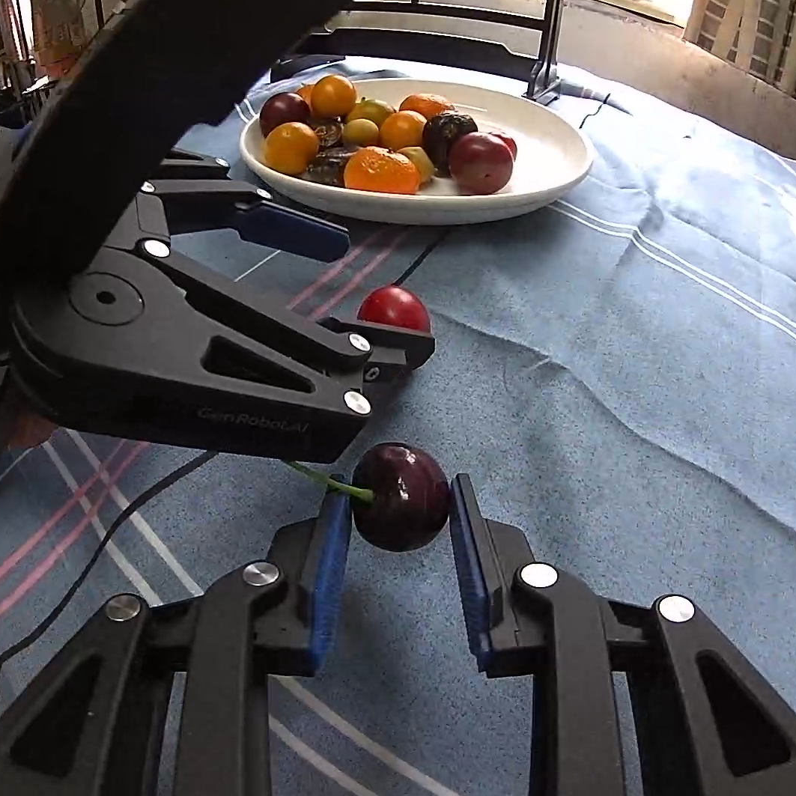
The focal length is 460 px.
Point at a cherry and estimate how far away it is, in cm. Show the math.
Location: (404, 515)
Edges: (396, 551), (404, 444)
Apparent span = √((404 − 396)² + (551 − 444)²) = 107 px
Physical span ≈ 2.8 cm
Distance from the camera = focal length × physical span / apparent span = 460 × 2.8 / 107 = 12.0 cm
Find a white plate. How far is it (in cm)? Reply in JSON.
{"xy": [554, 160], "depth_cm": 30.8}
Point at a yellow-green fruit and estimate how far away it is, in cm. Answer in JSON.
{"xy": [359, 133], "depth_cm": 28.2}
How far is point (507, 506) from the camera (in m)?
0.150
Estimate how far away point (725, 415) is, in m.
0.173
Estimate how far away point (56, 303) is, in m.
0.069
